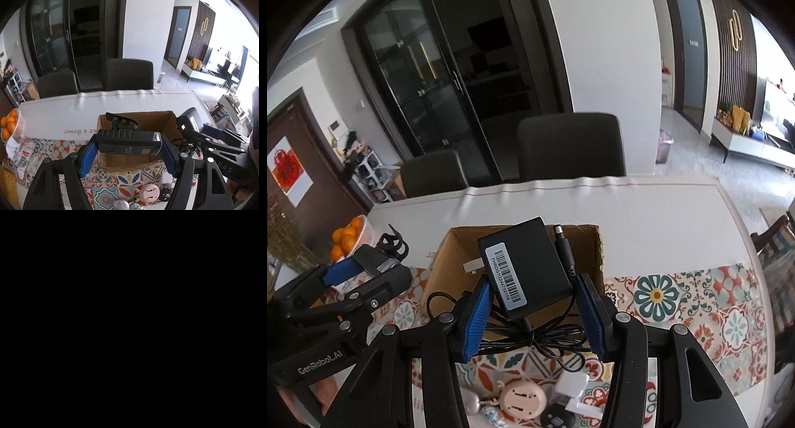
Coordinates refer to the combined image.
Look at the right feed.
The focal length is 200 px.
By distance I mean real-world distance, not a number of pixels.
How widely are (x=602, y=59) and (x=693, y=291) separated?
121.1 cm

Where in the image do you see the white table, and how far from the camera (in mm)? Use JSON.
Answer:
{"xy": [646, 224], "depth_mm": 409}

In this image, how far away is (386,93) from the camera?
110.5 cm

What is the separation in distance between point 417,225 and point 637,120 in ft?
4.508

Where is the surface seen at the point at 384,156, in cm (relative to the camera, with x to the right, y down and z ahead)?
(-150.2, -70.5, 155.3)

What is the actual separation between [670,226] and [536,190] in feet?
1.199

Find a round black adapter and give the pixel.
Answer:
(558, 420)

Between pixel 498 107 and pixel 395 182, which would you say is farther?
pixel 498 107

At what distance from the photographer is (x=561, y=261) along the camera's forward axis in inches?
4.58

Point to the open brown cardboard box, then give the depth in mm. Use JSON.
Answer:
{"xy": [453, 247], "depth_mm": 323}

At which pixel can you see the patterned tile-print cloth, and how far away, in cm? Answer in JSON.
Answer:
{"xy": [696, 303], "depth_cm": 27.0}

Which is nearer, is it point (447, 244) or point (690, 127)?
point (447, 244)

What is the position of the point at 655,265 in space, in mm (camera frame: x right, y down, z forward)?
(240, 76, 346)

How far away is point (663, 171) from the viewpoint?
151.0 cm

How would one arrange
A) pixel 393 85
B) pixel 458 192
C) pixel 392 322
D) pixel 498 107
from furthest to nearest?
pixel 498 107
pixel 393 85
pixel 458 192
pixel 392 322

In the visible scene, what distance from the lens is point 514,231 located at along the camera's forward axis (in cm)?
11.7

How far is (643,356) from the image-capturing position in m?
0.052

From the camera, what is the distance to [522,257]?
4.41 inches

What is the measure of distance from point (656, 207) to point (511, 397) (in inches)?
19.48

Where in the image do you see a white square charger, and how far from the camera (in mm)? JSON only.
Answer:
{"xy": [573, 384], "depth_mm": 232}

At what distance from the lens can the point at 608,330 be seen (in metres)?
0.070

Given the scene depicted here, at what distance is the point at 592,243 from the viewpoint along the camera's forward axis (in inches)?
10.44
